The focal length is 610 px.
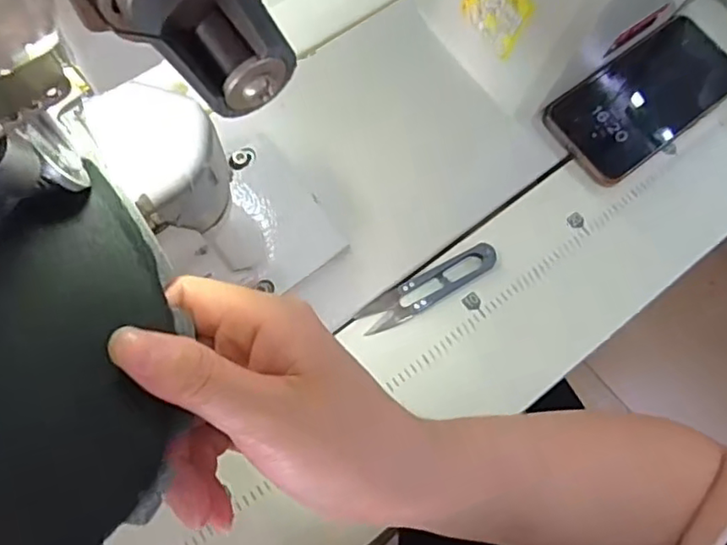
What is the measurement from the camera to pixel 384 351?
40.9cm

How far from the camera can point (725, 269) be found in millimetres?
1216

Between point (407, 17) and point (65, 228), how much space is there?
13.01 inches

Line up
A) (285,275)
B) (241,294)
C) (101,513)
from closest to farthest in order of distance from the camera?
(101,513), (241,294), (285,275)

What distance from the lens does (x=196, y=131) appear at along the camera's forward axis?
245 millimetres

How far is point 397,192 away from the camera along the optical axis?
1.451 ft

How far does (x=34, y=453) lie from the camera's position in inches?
7.86

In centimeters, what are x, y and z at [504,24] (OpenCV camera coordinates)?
(9.3, -16.3, 39.3)

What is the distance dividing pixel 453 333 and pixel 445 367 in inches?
0.92

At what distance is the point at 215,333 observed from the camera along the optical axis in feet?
0.754

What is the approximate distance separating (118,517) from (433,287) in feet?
0.847

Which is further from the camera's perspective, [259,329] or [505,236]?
[505,236]

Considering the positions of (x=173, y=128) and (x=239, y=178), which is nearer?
(x=173, y=128)

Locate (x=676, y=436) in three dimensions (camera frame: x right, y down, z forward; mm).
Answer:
(171, 89, 334)

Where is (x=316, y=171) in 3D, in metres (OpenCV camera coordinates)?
(-0.033, -0.073, 0.438)

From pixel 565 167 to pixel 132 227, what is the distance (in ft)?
1.070

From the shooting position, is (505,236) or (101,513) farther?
(505,236)

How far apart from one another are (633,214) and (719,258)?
0.958 metres

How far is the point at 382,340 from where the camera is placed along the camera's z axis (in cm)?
41.1

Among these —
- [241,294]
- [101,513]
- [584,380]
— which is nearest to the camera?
[101,513]

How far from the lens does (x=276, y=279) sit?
0.404 m

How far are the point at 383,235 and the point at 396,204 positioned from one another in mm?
27

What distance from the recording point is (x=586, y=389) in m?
1.116
